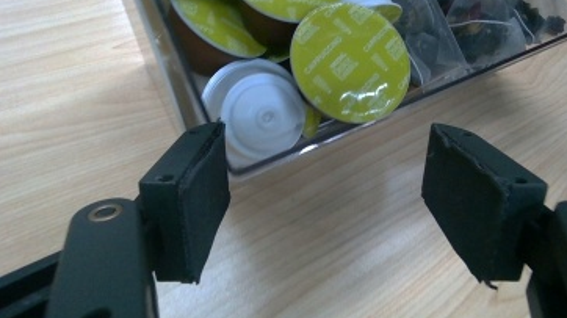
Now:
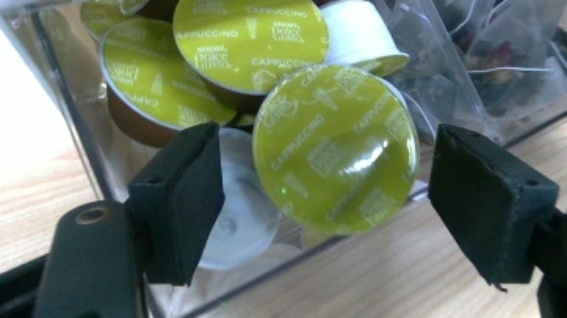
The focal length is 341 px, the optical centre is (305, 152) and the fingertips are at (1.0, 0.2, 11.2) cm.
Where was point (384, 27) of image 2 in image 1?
out of view
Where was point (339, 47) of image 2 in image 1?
out of view
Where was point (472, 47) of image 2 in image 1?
[450, 10]
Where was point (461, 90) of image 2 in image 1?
[443, 41]
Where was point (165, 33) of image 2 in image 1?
out of view
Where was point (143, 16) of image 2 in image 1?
out of view
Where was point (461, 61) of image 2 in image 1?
[444, 17]
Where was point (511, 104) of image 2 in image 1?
[481, 52]
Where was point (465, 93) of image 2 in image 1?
[446, 43]
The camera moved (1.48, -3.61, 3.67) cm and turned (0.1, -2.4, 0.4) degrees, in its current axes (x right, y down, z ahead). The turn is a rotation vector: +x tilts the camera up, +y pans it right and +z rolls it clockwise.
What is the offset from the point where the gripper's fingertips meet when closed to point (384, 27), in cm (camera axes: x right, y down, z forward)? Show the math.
Same point in image 1: out of view, so can't triangulate
Depth ≈ 14.0 cm
Right of the camera = (x − centre x) × depth ÷ focal length = (384 − 305) × 14.0 ÷ 341 = 3.2 cm
Down from the camera = (y − centre y) × depth ÷ focal length = (27 − 152) × 14.0 ÷ 341 = -5.1 cm
Offset = (right, down, depth) − fingertips = (3.2, -5.1, 14.0) − (1.0, 0.2, 11.2) = (2.2, -5.3, 2.8) cm
Between the fingers? no
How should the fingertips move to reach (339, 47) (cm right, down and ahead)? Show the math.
Same point in image 1: out of view, so can't triangulate
Depth ≈ 12.9 cm
Right of the camera = (x − centre x) × depth ÷ focal length = (339 − 305) × 12.9 ÷ 341 = 1.3 cm
Down from the camera = (y − centre y) × depth ÷ focal length = (47 − 152) × 12.9 ÷ 341 = -4.0 cm
Offset = (right, down, depth) − fingertips = (1.3, -4.0, 12.9) − (1.0, 0.2, 11.2) = (0.3, -4.2, 1.7) cm
Between the fingers? no
